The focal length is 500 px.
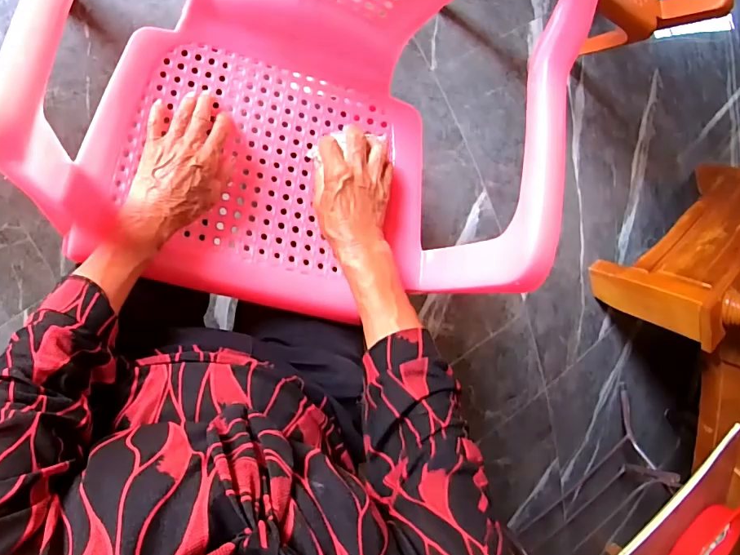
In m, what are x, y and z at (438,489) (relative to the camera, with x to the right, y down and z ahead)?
(0.060, 0.156, 0.356)

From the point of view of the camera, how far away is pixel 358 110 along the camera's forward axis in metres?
0.569

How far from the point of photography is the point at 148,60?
449 millimetres

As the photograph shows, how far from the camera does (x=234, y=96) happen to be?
0.511 metres

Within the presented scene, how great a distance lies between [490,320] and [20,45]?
41.11 inches

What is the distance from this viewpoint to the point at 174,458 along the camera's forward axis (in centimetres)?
27.3

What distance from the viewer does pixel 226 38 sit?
49.6 centimetres

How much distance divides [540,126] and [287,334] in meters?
0.340

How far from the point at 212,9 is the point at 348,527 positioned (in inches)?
19.81

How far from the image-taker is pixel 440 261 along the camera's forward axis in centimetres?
53.4

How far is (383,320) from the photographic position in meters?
0.465

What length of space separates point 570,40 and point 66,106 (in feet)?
2.475

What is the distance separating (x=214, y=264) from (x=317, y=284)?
4.35 inches

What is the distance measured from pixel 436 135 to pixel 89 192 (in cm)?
72.4

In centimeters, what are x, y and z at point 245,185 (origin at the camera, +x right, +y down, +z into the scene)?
(-12.8, -9.7, 51.1)

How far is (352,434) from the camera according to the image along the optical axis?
0.490m

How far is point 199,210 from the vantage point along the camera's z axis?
17.89 inches

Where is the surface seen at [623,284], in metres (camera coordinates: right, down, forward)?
(0.622, 0.013, 1.101)
